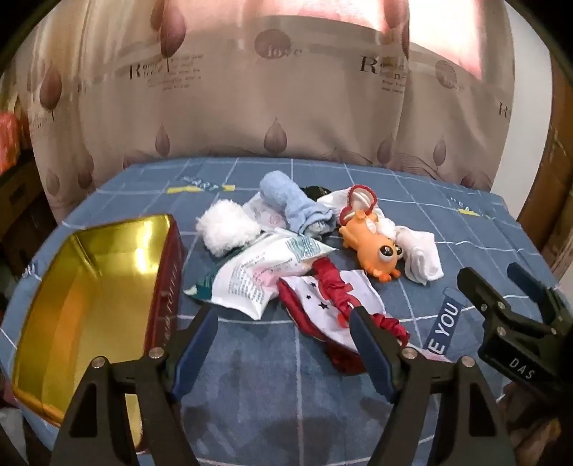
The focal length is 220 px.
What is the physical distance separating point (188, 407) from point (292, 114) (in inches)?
20.30

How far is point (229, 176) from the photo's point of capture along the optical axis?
0.41m

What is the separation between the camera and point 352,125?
430 mm

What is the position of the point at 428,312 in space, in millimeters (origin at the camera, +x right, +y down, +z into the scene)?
(159, 70, 193)

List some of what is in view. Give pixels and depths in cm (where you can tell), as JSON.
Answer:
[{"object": "white printed packet", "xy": [258, 276], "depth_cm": 18.2}, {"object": "rolled light-blue towel", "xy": [289, 207], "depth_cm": 25.9}, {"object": "white fluffy ball", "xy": [226, 229], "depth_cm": 21.9}, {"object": "gold-lined tin", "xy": [92, 294]}]

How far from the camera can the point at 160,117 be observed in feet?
1.33

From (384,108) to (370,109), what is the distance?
3.3cm

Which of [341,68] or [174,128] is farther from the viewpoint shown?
[174,128]

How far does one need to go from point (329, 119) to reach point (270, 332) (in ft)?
1.48

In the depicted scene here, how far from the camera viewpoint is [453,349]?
155 millimetres

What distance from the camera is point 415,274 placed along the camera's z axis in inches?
8.60

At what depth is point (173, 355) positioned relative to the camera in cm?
6.8

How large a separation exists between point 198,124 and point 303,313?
1.551 feet

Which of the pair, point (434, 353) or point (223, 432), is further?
point (434, 353)

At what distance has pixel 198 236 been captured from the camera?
274mm

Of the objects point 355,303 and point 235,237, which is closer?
point 355,303

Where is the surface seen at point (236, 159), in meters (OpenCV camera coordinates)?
(-0.106, -0.205, 0.475)

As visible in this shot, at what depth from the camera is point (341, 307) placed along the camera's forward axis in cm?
17.1
